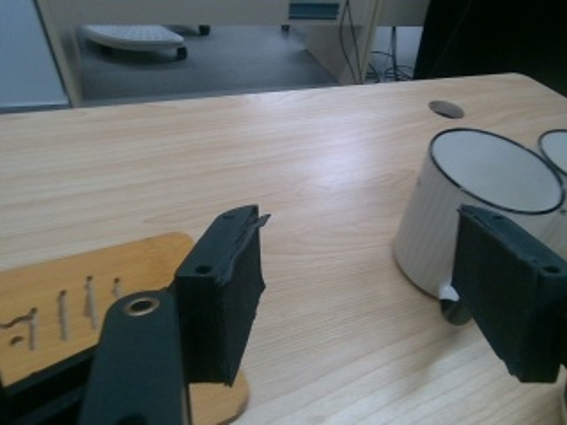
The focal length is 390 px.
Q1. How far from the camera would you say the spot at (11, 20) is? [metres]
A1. 1.18 m

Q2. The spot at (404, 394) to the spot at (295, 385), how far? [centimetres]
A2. 6 cm

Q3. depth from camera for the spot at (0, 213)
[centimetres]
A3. 30 cm

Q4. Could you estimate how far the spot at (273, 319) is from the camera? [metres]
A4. 0.25 m

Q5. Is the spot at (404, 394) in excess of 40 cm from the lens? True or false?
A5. false

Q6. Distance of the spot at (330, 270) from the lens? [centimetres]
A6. 28 cm

